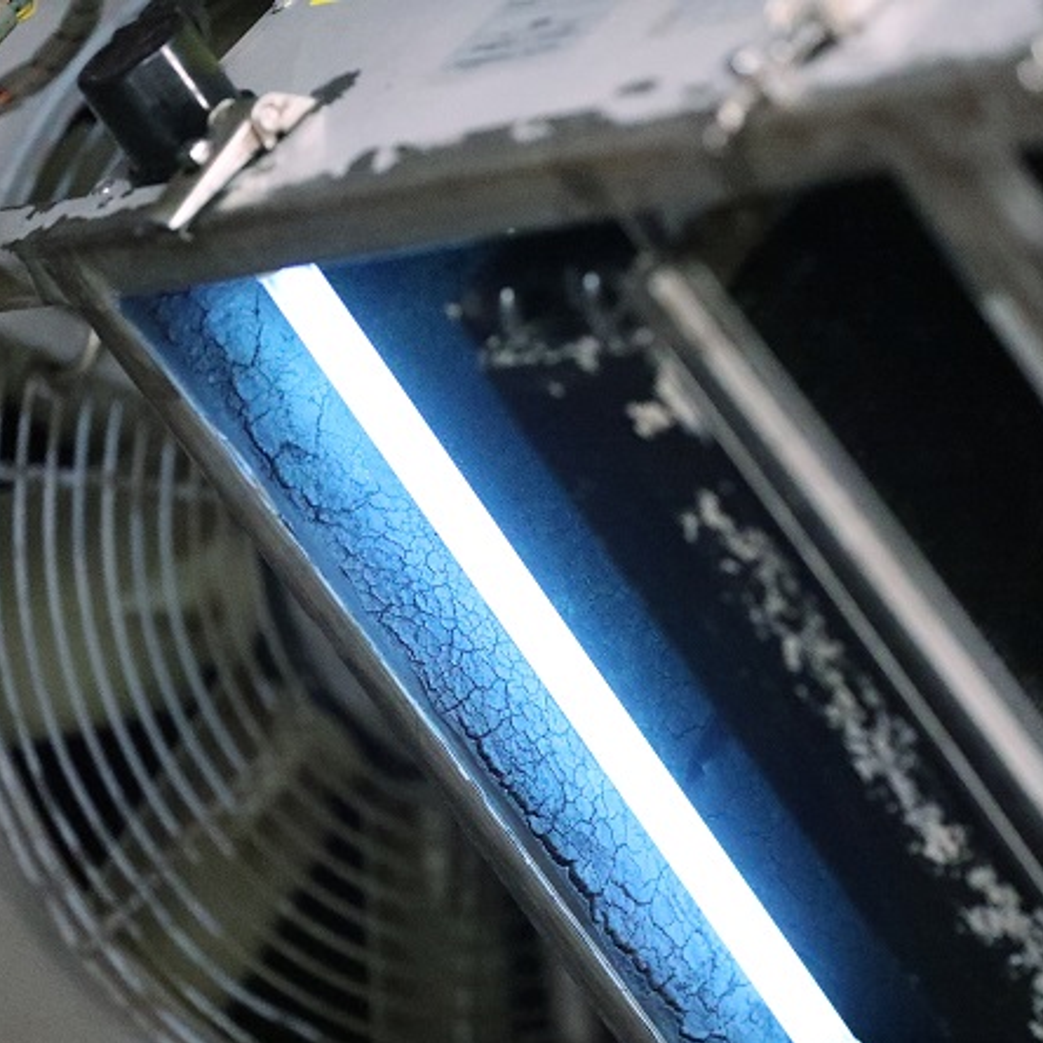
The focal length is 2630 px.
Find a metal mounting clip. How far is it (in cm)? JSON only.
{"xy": [229, 151], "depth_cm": 89.3}
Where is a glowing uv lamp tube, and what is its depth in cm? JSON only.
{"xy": [581, 696], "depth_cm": 98.4}
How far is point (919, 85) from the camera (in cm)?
75.1
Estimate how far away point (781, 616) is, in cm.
90.9
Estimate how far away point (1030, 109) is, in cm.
74.0
